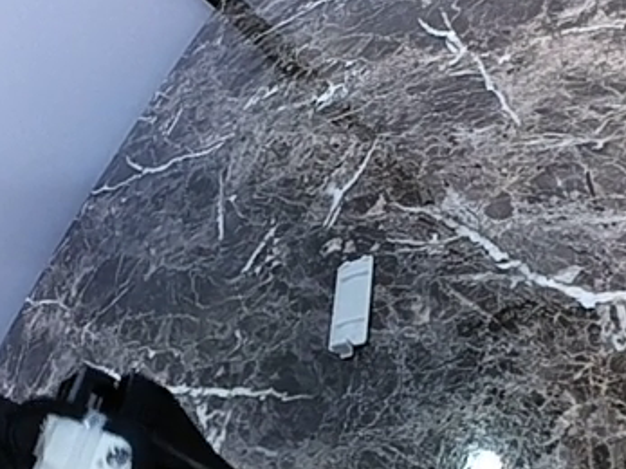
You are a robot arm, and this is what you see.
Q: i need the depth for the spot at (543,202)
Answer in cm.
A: 28.9
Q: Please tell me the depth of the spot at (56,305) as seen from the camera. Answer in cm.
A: 62.8
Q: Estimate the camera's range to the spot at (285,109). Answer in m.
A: 0.522
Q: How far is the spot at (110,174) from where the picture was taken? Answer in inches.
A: 29.5
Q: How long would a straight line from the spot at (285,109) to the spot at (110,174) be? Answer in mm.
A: 325
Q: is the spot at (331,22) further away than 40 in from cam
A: Nope
